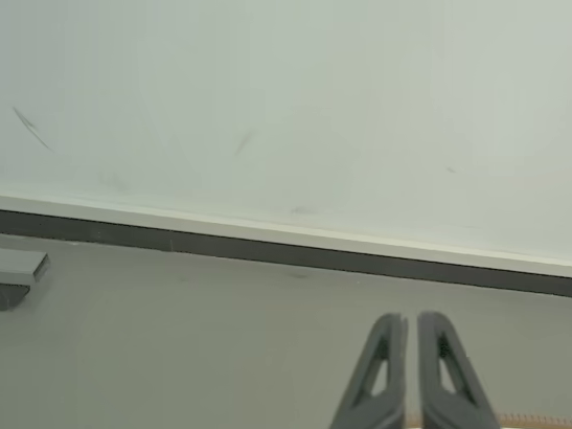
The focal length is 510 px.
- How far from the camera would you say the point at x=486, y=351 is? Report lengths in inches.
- 26.5 inches.
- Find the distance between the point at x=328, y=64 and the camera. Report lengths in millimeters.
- 643 millimeters.
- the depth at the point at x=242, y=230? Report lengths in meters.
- 0.778 meters.
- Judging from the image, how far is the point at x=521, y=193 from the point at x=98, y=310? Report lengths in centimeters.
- 60.0 centimeters.
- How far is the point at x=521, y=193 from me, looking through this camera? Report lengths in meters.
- 0.694 meters.
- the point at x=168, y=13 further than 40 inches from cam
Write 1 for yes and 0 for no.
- 0
